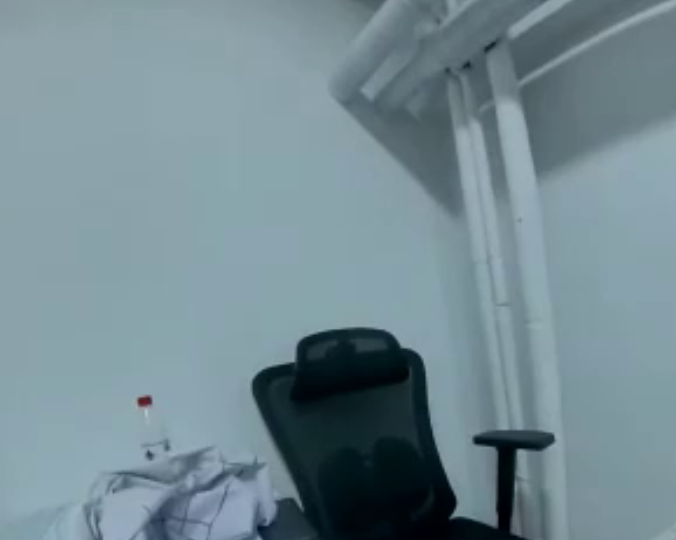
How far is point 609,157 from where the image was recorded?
0.886m

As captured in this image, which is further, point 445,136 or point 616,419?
point 445,136

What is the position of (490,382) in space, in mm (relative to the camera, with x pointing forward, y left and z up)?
(997, -470, -343)

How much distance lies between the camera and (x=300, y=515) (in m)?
0.503

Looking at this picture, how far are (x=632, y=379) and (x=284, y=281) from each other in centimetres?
108.0

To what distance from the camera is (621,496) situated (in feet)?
2.284

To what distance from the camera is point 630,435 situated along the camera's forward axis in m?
0.715

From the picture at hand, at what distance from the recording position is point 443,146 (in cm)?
157.8

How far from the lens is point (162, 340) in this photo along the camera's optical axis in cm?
91.1

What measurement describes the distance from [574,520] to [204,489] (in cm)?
119.8

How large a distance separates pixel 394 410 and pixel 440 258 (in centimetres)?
68.1

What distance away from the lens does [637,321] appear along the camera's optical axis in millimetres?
759

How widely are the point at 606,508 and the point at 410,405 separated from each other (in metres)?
0.767

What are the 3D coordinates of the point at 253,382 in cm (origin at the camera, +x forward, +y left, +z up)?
(92.6, 23.0, -28.3)

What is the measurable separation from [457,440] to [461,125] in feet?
3.814

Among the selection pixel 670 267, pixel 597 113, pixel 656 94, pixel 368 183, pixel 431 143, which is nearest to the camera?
pixel 670 267

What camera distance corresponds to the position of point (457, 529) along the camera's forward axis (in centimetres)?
74.6

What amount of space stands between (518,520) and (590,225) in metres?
1.005

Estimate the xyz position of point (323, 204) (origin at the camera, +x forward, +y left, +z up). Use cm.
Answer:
(122.5, 4.8, 21.4)

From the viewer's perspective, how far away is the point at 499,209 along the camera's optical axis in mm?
1054

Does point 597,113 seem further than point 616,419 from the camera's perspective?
Yes

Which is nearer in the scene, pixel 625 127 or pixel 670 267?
pixel 670 267

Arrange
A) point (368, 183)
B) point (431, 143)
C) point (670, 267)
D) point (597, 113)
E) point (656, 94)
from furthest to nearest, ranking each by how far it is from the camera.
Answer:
point (431, 143), point (368, 183), point (597, 113), point (656, 94), point (670, 267)
